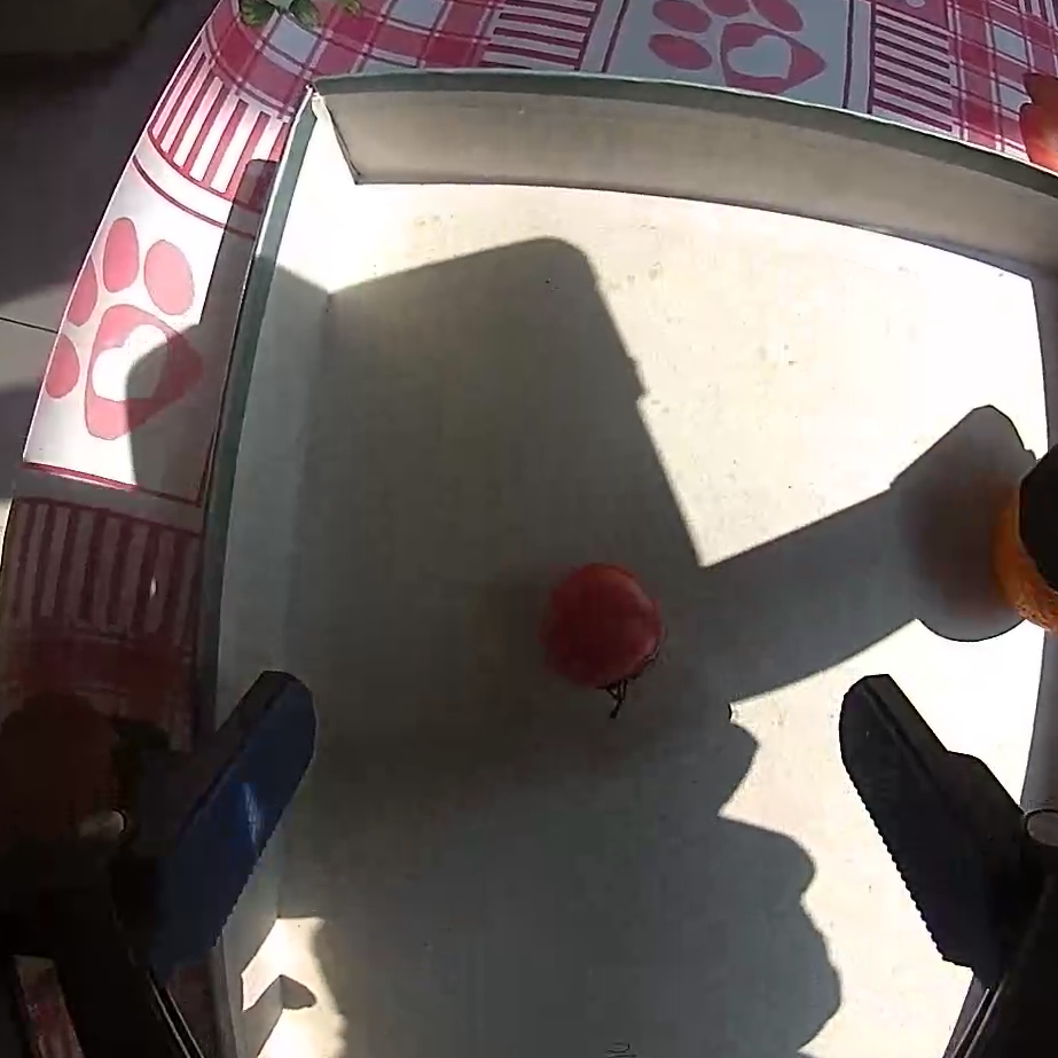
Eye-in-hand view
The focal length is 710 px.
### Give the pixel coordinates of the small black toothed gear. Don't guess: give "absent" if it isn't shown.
absent

### At which pixel can you see the shallow white tray, and how far away, in cm? Don't guess: give "absent" if it isn't shown.
[752, 142], 13 cm

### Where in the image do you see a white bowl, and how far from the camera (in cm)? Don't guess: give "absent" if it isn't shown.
absent

